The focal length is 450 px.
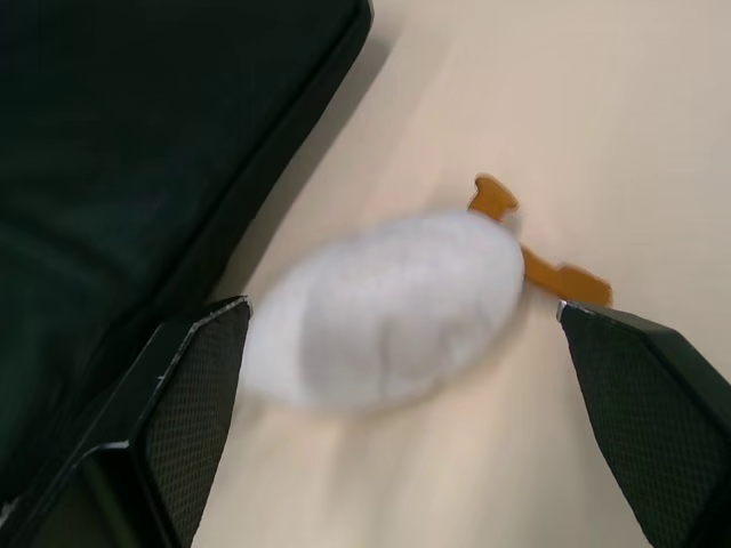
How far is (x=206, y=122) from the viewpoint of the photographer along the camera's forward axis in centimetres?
18.2

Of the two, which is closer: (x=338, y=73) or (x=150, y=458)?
(x=150, y=458)

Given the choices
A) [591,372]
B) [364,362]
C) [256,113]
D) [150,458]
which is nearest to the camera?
[150,458]

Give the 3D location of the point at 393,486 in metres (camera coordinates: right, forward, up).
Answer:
(0.009, 0.141, -0.068)

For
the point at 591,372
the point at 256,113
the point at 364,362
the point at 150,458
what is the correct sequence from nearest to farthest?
the point at 150,458 < the point at 591,372 < the point at 364,362 < the point at 256,113

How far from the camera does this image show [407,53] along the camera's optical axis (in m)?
0.256

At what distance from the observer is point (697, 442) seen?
0.201ft

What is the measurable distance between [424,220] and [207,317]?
8.2 centimetres

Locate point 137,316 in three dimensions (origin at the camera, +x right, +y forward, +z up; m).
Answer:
(-0.074, 0.145, -0.015)

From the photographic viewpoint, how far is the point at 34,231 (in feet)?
0.517

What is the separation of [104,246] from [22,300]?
31 millimetres

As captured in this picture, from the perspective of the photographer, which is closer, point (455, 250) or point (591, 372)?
point (591, 372)

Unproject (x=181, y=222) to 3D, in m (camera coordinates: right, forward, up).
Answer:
(-0.065, 0.157, 0.017)

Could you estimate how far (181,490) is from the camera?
2.54 inches

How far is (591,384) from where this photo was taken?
91 millimetres

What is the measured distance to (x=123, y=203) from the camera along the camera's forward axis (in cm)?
16.2

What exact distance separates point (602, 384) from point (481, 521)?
0.068 m

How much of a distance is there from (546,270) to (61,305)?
160 millimetres

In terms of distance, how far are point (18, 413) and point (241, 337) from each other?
0.088 m

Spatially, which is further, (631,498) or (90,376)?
(90,376)

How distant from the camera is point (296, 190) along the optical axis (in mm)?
219

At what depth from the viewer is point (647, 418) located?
72mm

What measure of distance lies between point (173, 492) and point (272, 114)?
0.156 metres
